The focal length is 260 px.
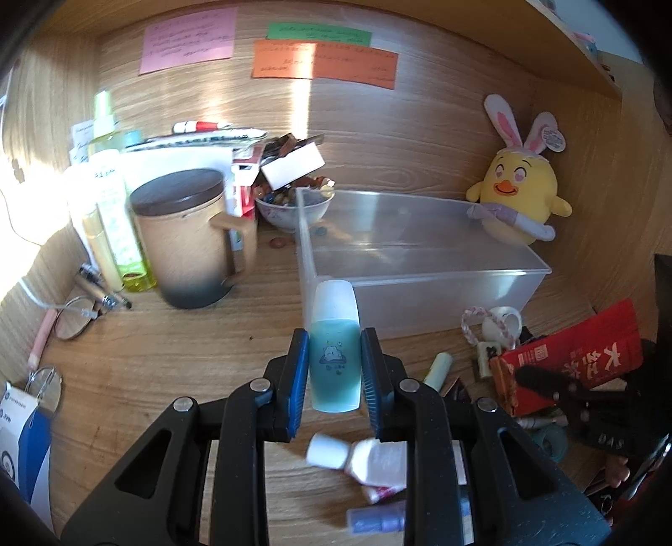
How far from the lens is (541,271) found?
202mm

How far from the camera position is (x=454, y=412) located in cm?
6.8

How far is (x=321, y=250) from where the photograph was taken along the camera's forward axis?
12.44 inches

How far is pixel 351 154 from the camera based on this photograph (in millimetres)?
372

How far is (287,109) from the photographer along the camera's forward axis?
31.0cm

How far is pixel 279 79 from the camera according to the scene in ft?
0.92

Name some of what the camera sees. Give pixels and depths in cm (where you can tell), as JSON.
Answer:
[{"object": "small teal bottle", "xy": [335, 361], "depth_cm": 11.0}, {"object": "bowl", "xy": [290, 210]}, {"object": "clear plastic bin", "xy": [420, 273]}, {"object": "lidded mug", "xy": [189, 235], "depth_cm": 17.5}]

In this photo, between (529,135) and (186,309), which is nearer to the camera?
(186,309)

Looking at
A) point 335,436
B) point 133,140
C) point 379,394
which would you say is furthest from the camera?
point 133,140

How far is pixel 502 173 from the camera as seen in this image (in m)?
0.35

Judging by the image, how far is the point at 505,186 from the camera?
342 mm

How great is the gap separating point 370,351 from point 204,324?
0.576 ft

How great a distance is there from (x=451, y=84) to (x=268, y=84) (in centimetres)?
29.2

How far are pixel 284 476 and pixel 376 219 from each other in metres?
0.28

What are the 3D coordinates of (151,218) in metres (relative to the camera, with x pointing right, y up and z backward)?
(-0.137, 0.040, -0.153)

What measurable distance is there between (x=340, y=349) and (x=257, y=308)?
0.476 ft

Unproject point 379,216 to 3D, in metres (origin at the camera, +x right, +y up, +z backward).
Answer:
(0.054, 0.069, -0.313)

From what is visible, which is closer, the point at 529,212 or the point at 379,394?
the point at 379,394
